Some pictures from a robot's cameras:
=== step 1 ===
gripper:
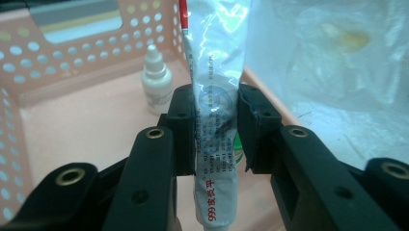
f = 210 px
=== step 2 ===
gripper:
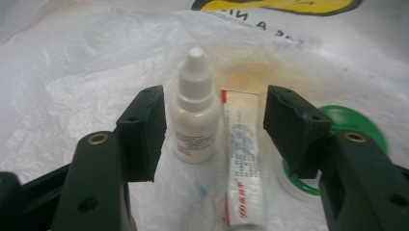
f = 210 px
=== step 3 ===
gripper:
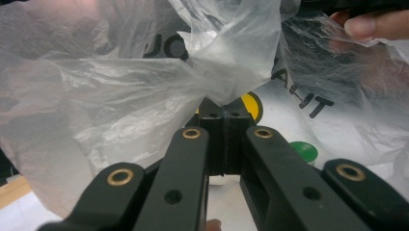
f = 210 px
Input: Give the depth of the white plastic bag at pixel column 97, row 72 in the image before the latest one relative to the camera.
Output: about 19.1 centimetres
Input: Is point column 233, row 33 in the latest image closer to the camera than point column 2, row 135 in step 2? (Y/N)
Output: Y
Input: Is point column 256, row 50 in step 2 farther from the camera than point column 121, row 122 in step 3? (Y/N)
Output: Y
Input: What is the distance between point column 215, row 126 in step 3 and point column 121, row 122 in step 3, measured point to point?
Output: about 7.9 centimetres
